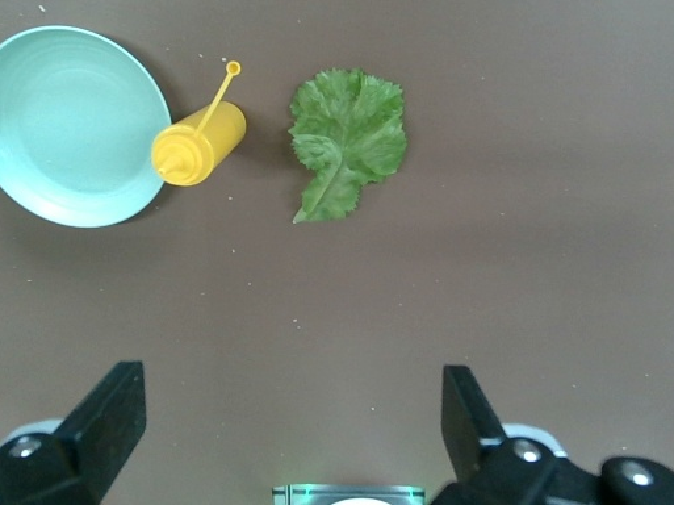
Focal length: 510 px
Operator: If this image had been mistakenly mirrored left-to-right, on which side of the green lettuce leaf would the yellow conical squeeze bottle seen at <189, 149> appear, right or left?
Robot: Right.
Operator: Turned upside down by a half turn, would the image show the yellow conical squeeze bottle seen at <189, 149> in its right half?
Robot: Yes.
